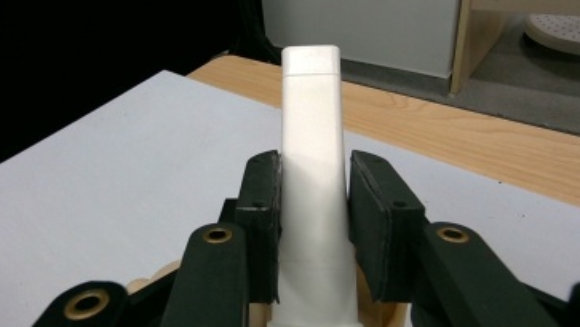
Input: the depth at the spot at column 194, row 96?
[A] 384 mm [B] 250 mm
Output: A
Input: Which lies at the greater depth: the spot at column 230, row 122 or the spot at column 520, row 174?
[A] the spot at column 520, row 174 [B] the spot at column 230, row 122
Output: B
Input: Please report the distance between the lens and the spot at column 576, row 42.
[A] 1244 mm [B] 588 mm
Output: A
Input: What's the distance to the spot at column 114, row 173 from the camera position?
[A] 307 mm [B] 587 mm
Output: A
Input: Which has the larger distance to the camera, the spot at column 234, row 112 or the spot at column 576, row 55?
[A] the spot at column 576, row 55 [B] the spot at column 234, row 112
Output: A
